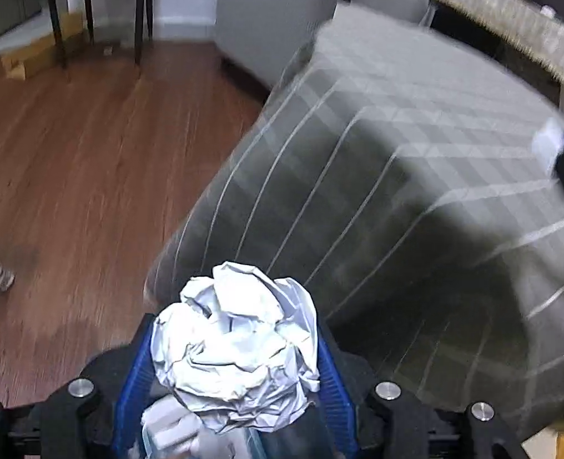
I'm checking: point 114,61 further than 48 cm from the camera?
Yes
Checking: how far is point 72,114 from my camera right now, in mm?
Roughly 927 mm
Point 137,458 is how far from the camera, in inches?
Roughly 16.0 in
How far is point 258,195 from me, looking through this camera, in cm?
Roughly 25.0 cm
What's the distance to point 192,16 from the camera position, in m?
Roughly 1.363 m
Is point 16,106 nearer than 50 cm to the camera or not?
No
